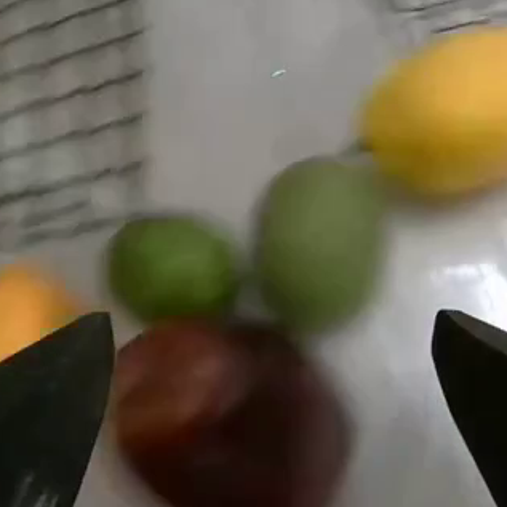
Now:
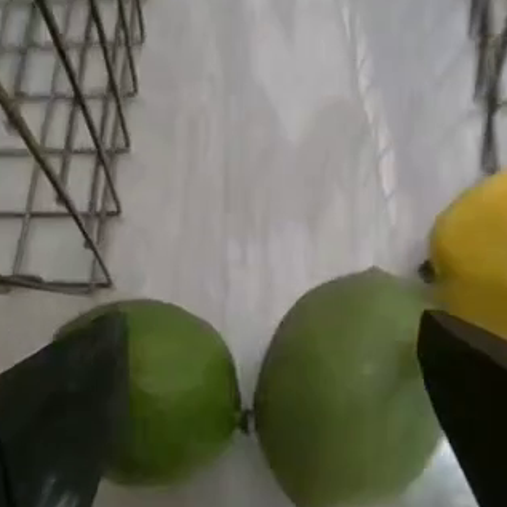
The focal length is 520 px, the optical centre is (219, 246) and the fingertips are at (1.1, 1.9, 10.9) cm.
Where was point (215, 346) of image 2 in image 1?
[211, 240]
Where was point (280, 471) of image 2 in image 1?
[273, 305]
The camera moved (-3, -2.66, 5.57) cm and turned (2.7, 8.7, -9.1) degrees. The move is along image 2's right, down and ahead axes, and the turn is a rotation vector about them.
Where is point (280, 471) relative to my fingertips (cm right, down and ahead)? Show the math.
Match in image 1: (273, 305)
Lens distortion: small
With the camera's turn undone = (273, 305) rotated by (-2.7, -8.7, 9.1) degrees = (182, 331)
Disparity in y = 331 - 471 = -140 px
Pixels from centre = 331 - 246 = 85 px
Depth = (focal length * move down - pixels from centre * move ahead) / disparity = (520 * (-2.66) - 85 * 5.57) / (-140) = (-1383.2 - 473.45) / (-140) = -1856.65 / (-140) = 13.3 cm
Right of the camera = (x - centre x) * depth / focal length = (280 - 219) * 13.3 / 520 = 1.6 cm
Down from the camera = (y - centre y) * depth / focal length = (471 - 246) * 13.3 / 520 = 5.8 cm
Offset = (right, down, depth) - fingertips = (1.6, 5.8, 13.3) - (1.1, 1.9, 10.9) = (0.5, 3.9, 2.4) cm
Would the fingertips close on that exact spot? no
